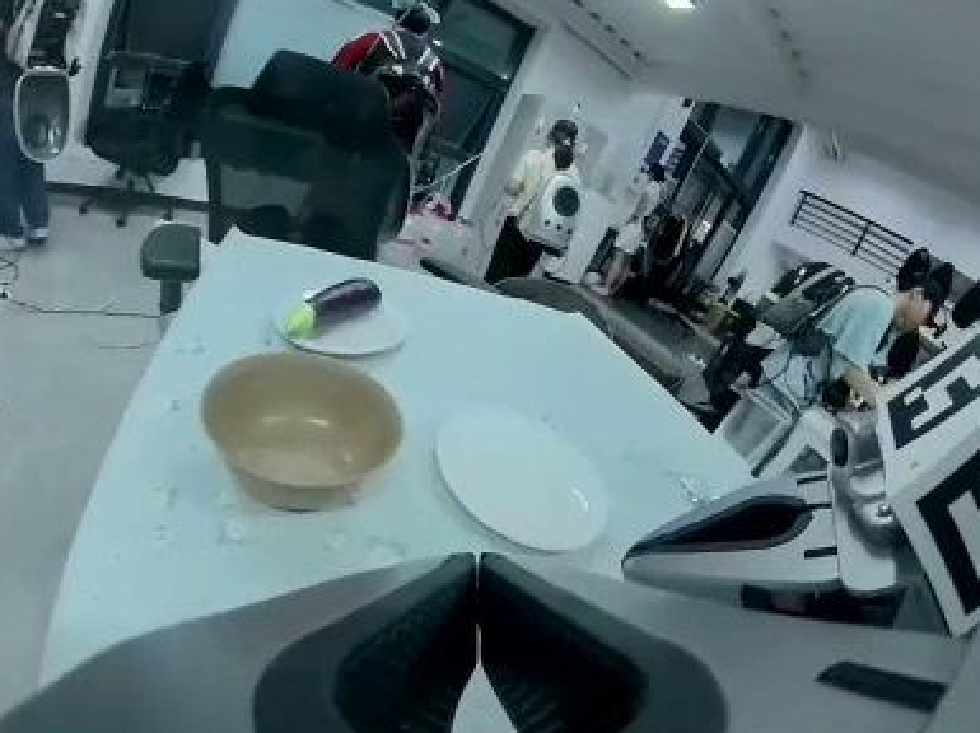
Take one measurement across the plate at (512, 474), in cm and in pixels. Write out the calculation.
Actual size ≈ 14.8 cm
Edge pixels: (446, 426), (597, 534)
Apparent size = sqrt((597 - 446)^2 + (534 - 426)^2) = 186 px
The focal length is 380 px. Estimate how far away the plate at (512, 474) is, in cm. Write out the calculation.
Distance = focal length * actual size / apparent size = 380 * 14.8 / 186 = 30.2 cm
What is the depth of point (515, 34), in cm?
302.9
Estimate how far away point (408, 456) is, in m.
0.281
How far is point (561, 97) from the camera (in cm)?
322.3
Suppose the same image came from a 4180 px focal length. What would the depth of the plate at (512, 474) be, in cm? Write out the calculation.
Distance = focal length * actual size / apparent size = 4180 * 14.8 / 186 = 332.6 cm
